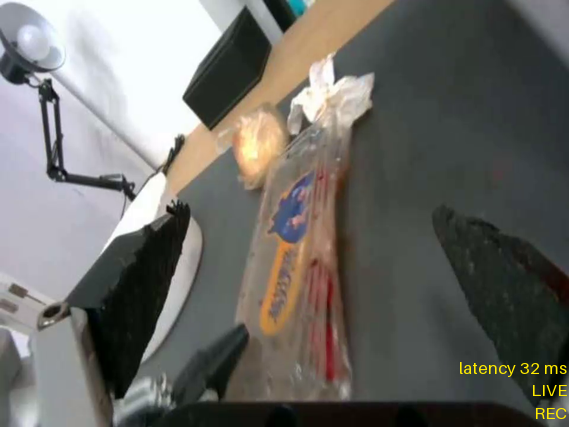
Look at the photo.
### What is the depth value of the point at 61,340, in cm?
6.7 cm

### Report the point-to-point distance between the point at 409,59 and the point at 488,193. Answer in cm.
16.6 cm

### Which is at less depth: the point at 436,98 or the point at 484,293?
The point at 484,293

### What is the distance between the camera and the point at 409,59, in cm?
31.4 cm

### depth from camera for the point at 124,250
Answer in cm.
9.3 cm

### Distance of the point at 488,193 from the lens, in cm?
19.5 cm

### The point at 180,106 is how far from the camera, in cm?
91.7 cm

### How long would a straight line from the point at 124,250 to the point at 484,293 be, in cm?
11.7 cm

